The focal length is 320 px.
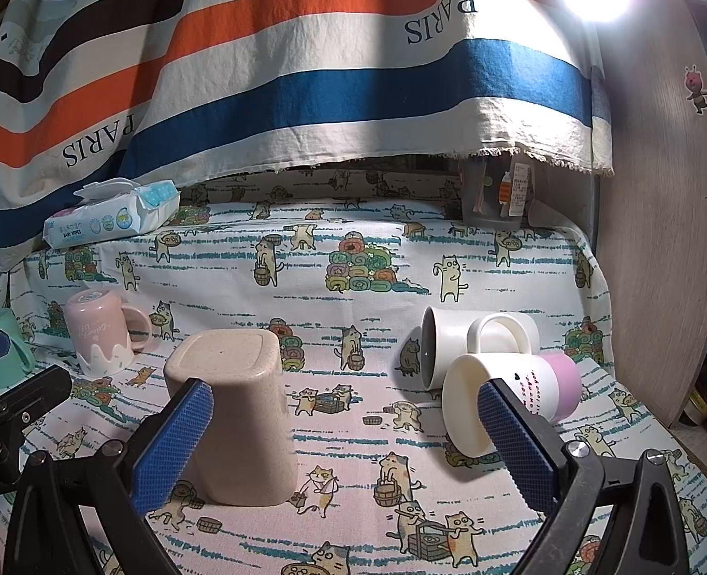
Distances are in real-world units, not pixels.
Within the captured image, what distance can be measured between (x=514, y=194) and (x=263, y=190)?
0.353 metres

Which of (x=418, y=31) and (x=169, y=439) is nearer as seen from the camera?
(x=169, y=439)

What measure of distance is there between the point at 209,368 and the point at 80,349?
0.273 metres

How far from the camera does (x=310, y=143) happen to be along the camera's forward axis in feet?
1.068

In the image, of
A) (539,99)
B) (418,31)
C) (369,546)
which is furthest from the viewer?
(418,31)

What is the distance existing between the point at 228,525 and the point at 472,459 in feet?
0.597

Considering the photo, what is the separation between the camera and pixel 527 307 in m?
0.339

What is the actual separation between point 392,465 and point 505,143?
281mm

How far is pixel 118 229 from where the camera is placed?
0.310 metres

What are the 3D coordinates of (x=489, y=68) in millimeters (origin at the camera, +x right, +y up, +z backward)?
(125, 198, -220)

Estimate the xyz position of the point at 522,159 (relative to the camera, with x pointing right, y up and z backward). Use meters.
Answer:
(0.183, 0.137, -0.289)

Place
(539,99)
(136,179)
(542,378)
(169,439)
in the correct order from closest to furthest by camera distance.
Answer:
(169,439) → (542,378) → (539,99) → (136,179)

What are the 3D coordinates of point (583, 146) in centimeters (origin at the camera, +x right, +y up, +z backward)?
(24.6, 14.9, -24.9)

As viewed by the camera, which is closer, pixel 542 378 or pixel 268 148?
pixel 542 378

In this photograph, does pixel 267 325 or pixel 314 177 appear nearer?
pixel 267 325

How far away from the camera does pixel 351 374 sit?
1.086 feet

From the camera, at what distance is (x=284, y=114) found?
310 mm

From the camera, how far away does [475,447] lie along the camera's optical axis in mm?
199

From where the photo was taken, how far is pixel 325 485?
0.188m

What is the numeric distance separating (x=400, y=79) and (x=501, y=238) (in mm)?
218

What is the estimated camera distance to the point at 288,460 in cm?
17.4

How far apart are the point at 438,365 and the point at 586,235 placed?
267 millimetres

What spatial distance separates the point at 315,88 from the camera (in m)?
0.299
